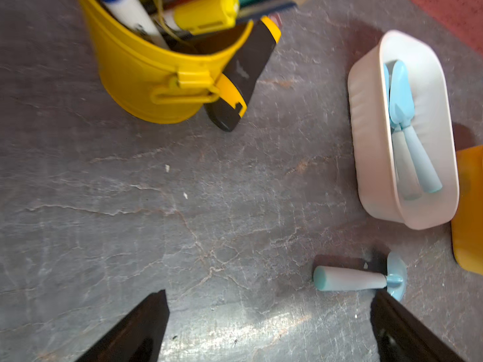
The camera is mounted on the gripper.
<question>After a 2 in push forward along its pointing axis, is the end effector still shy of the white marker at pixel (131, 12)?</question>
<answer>yes</answer>
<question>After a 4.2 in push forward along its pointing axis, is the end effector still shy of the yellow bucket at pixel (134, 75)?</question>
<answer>no</answer>
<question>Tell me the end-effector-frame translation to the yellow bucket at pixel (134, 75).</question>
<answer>7.9 cm to the left, 7.8 cm up and 8.1 cm forward</answer>
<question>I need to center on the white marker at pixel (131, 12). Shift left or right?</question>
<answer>left</answer>
